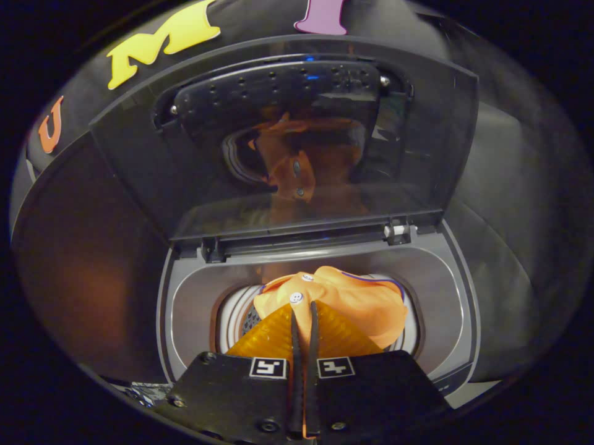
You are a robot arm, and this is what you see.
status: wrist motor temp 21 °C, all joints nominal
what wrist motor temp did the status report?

The status reported a wrist motor temperature of 21 °C.

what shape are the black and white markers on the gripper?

The markers on the gripper are square.

How far away does the open washing machine at (450, 290) sit from the point where this was shot? Roughly is fine.

~15 centimeters

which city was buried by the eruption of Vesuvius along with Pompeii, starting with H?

Herculaneum was buried along with Pompeii in AD 79.

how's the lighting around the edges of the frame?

The edges of the frame are very dark, with black corners around the fisheye view.

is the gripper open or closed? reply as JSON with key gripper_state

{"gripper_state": "closed"}

